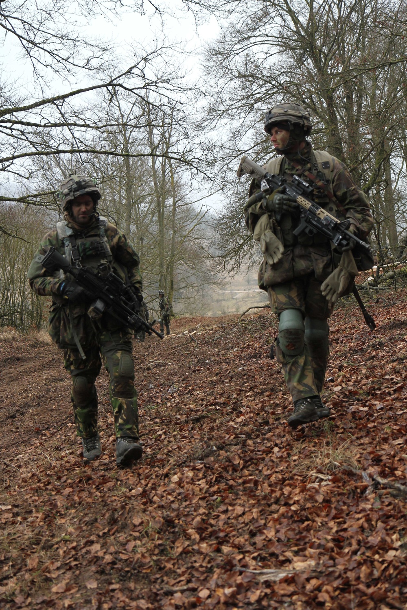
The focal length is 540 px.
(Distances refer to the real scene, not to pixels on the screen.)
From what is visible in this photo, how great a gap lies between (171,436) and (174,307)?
33334 millimetres

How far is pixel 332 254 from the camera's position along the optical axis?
4105mm

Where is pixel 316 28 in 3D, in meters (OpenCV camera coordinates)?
(2.74, -6.71, 13.09)

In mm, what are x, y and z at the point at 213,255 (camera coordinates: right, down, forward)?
(281, -1348, 14609)

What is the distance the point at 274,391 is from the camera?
19.1 ft

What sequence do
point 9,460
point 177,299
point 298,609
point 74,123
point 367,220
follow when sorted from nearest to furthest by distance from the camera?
point 298,609, point 367,220, point 9,460, point 74,123, point 177,299

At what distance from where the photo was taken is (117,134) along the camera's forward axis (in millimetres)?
11570

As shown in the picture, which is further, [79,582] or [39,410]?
[39,410]

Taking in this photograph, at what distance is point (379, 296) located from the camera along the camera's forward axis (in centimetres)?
1191

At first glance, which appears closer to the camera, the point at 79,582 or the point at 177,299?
the point at 79,582

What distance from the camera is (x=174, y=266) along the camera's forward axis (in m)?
33.2

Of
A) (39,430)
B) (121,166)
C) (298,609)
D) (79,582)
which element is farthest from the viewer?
(121,166)

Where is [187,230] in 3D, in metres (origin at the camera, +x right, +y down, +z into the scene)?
(-1.00, -4.61, 33.53)

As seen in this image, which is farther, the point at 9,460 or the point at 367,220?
the point at 9,460

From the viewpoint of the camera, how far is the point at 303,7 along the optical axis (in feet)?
45.9

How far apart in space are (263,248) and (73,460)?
255 centimetres

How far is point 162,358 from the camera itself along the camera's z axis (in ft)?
40.4

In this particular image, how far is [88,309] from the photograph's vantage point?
4.51m

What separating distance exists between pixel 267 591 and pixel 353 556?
41cm

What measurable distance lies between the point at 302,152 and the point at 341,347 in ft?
13.6

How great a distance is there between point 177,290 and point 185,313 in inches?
85.0

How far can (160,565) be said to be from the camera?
2734 mm

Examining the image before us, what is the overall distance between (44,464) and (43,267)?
6.08 feet
